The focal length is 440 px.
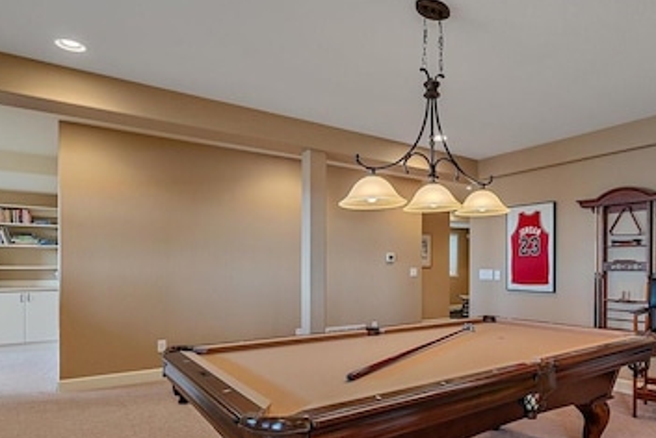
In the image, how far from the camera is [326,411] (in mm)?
1218

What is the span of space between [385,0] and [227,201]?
321cm

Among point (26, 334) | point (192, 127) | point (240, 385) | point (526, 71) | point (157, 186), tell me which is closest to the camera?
point (240, 385)

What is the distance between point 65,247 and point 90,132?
3.58 ft

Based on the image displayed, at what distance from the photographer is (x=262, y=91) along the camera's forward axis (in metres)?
3.70

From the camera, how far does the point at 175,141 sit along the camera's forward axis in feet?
16.3

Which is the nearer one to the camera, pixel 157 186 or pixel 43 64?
pixel 43 64

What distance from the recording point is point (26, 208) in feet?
23.6

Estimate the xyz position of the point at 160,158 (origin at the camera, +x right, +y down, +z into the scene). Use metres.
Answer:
(-1.60, -0.56, 4.91)

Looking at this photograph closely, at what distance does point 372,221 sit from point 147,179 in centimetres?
253

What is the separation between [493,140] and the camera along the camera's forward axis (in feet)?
14.9

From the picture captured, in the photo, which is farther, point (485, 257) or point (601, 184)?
point (485, 257)

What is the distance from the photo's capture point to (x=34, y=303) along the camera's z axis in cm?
694

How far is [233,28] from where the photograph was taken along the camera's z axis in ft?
9.21

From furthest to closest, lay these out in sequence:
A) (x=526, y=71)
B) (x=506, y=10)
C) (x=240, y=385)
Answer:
(x=526, y=71) > (x=506, y=10) > (x=240, y=385)

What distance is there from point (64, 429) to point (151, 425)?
58 cm

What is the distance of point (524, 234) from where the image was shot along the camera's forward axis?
4.69 m

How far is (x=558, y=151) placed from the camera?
436 centimetres

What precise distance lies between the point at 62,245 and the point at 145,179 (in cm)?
95

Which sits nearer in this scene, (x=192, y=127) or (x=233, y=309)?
(x=192, y=127)

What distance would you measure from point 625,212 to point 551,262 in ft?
2.91

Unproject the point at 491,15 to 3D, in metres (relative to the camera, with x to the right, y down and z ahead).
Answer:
(0.91, -1.08, 2.40)

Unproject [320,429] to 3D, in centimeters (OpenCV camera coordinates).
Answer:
(-1, 58, 117)
